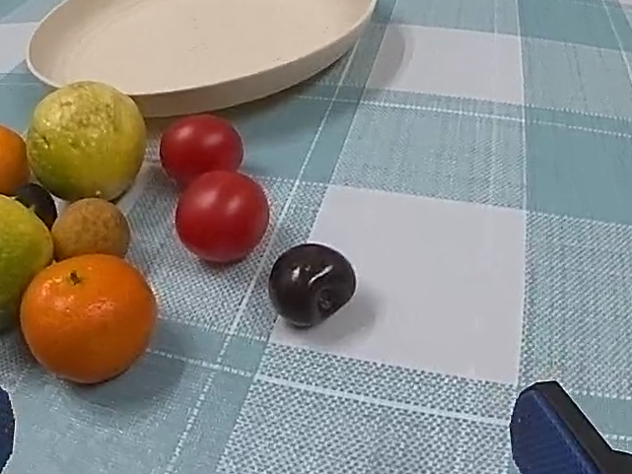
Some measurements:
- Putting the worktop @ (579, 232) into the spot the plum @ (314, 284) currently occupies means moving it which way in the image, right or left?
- left
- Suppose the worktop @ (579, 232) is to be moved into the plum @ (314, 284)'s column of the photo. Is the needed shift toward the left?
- yes
